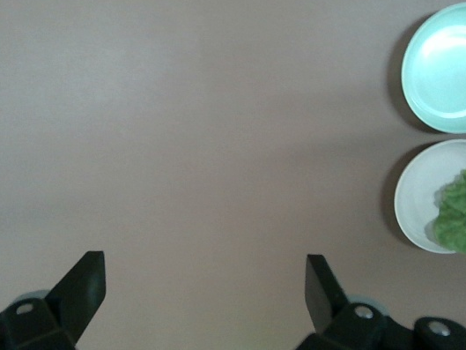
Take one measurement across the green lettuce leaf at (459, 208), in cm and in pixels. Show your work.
Physical size ≈ 13.8 cm
Edge pixels: (457, 251), (462, 170)
Size in pixels = √((462 - 457)² + (251 - 170)²) = 81 px
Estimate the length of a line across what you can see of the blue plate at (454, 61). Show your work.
Physical size ≈ 19.6 cm
Edge pixels: (454, 5), (454, 132)
Size in pixels = 132 - 5 = 127 px
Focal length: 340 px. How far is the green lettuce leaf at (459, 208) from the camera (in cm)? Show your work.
Distance from the camera = focal length × physical size / size in pixels = 340 × 13.8 / 81 = 57.9 cm
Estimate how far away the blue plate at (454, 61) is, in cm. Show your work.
Distance from the camera = focal length × physical size / size in pixels = 340 × 19.6 / 127 = 52.5 cm
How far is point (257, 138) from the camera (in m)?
0.569
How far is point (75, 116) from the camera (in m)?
0.561
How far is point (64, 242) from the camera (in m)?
0.599
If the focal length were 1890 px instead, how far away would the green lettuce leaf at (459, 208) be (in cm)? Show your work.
Distance from the camera = focal length × physical size / size in pixels = 1890 × 13.8 / 81 = 322.0 cm
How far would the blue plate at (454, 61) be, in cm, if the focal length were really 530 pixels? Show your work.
Distance from the camera = focal length × physical size / size in pixels = 530 × 19.6 / 127 = 81.8 cm
